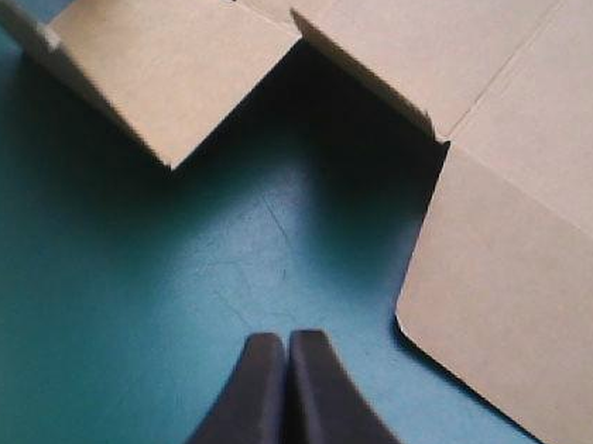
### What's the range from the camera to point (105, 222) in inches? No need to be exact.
around 16 inches

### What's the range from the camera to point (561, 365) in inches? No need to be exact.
around 14 inches

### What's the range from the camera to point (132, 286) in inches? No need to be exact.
around 15 inches

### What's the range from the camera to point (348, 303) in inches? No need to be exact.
around 15 inches

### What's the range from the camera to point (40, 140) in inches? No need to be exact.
around 17 inches

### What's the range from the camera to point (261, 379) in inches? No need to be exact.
around 4 inches

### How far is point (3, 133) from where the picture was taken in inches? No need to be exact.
around 17 inches

